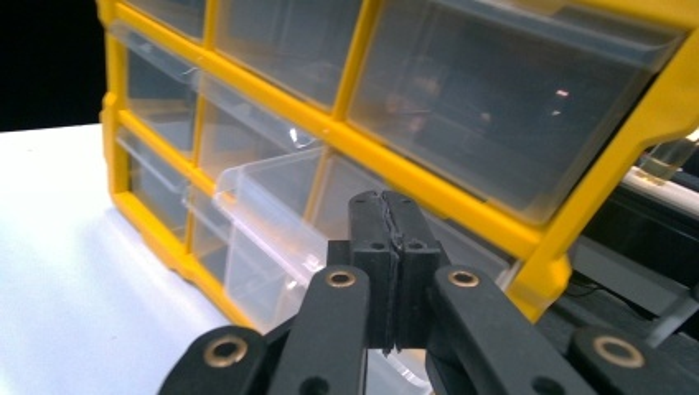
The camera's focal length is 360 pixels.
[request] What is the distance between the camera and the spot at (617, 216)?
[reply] about 126.9 centimetres
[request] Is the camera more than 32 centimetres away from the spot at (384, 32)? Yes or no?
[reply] no
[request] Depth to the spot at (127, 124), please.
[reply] about 33.8 centimetres
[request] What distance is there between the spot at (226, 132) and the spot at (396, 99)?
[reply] about 14.1 centimetres
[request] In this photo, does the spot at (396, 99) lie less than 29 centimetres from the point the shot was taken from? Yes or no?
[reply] yes
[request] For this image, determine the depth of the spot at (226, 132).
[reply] about 26.2 centimetres
